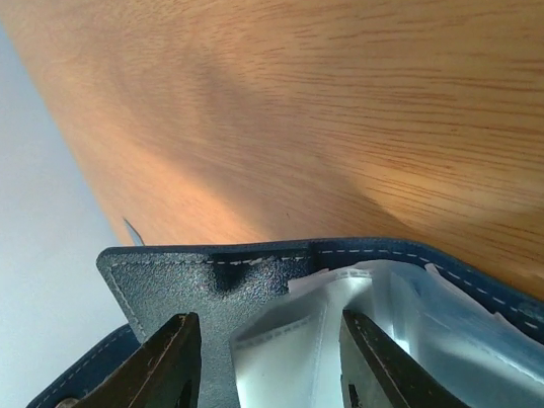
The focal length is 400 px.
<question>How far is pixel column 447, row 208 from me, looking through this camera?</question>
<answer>Roughly 0.072 metres from the viewpoint.</answer>
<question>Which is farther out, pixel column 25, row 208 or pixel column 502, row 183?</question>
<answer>Pixel column 25, row 208, it's more distant.</answer>
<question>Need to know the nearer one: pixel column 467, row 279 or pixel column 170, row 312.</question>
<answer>Pretty sure it's pixel column 467, row 279.</answer>
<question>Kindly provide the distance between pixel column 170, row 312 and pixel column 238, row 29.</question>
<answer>Best guess: 0.075 metres.</answer>
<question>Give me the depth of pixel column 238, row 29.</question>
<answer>Around 0.095 metres.</answer>
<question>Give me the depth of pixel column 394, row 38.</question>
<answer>That's 0.063 metres.</answer>
